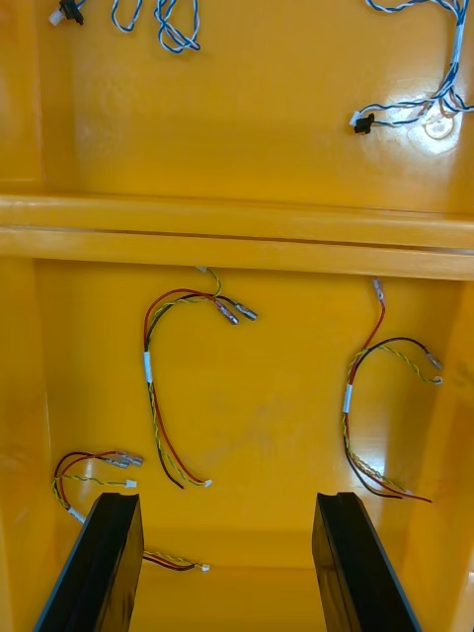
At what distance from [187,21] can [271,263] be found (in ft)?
0.514

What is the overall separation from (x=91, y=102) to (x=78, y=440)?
0.240 m

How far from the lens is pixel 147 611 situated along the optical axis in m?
0.301

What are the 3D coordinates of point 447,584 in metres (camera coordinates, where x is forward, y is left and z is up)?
(0.284, -0.162, -0.198)

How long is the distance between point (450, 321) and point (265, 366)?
0.141 m

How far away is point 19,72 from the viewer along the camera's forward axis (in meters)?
0.220

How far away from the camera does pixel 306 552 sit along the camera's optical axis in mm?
335

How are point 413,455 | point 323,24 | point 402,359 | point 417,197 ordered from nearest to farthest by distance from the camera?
1. point 323,24
2. point 417,197
3. point 402,359
4. point 413,455

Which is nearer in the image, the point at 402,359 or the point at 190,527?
the point at 402,359

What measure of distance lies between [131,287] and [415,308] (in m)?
0.204

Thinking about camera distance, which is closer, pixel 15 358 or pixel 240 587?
pixel 15 358

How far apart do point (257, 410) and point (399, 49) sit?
0.259 metres

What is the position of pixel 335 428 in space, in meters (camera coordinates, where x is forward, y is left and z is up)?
(0.305, -0.084, -0.088)

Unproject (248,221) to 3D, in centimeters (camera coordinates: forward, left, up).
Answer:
(20.2, -1.0, 4.9)

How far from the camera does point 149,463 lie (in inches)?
12.14

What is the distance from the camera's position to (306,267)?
208mm

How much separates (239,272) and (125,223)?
9.5 cm

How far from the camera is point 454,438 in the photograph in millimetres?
283

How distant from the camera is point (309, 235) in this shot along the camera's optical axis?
204mm

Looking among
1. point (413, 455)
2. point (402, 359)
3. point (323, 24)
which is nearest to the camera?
point (323, 24)

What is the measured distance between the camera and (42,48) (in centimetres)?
23.1

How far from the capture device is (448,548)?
0.285 metres
